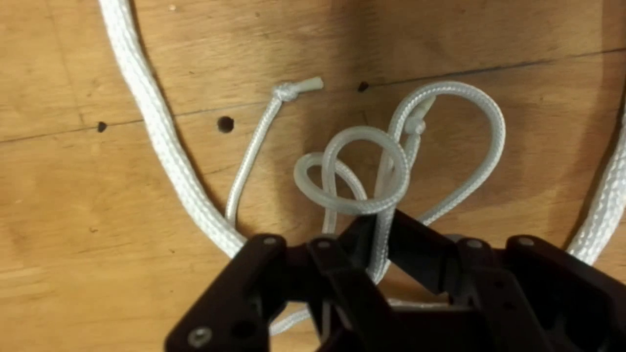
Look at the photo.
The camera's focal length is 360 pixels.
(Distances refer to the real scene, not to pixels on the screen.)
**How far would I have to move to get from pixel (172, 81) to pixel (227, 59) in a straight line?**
The vector from pixel (172, 81) to pixel (227, 59) has a length of 1.3 in.

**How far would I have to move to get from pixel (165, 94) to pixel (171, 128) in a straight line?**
The vector from pixel (165, 94) to pixel (171, 128) has a length of 0.7 in.

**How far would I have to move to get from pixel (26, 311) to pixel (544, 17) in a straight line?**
The vector from pixel (26, 311) to pixel (544, 17) has a length of 13.7 in.

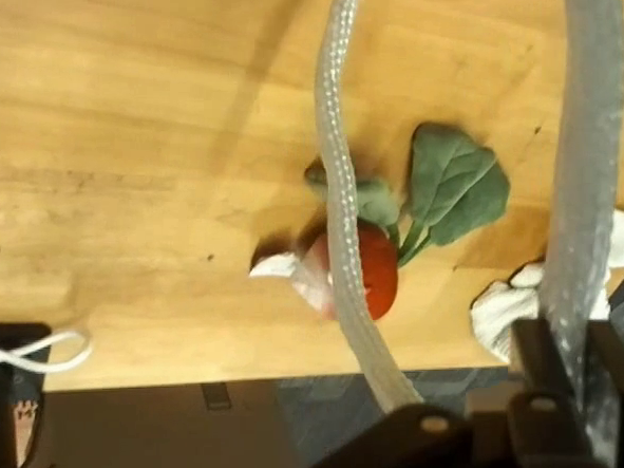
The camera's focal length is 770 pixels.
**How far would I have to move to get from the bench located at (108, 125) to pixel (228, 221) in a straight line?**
The vector from the bench located at (108, 125) to pixel (228, 221) has a length of 4.6 in.

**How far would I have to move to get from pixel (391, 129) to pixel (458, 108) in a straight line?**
The vector from pixel (391, 129) to pixel (458, 108) has a length of 2.1 in.

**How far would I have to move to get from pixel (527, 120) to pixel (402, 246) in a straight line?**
The vector from pixel (527, 120) to pixel (402, 246) has a length of 5.4 in.

